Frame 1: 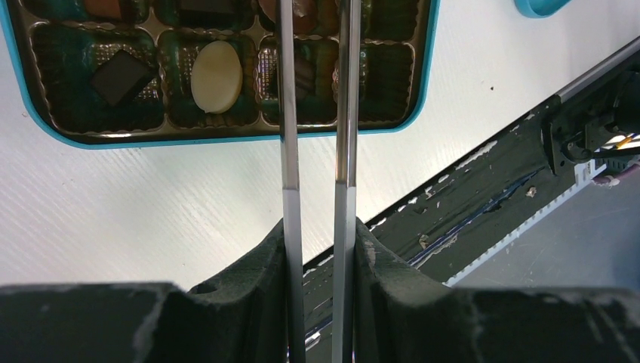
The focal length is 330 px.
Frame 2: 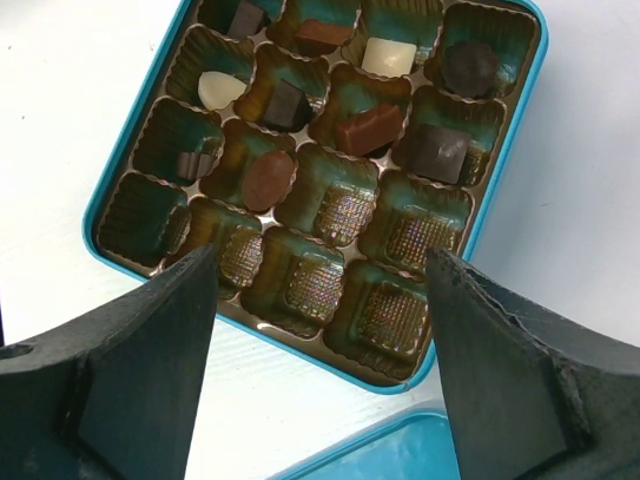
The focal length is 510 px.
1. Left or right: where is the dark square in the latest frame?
Right
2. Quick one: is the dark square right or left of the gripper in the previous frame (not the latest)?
Left
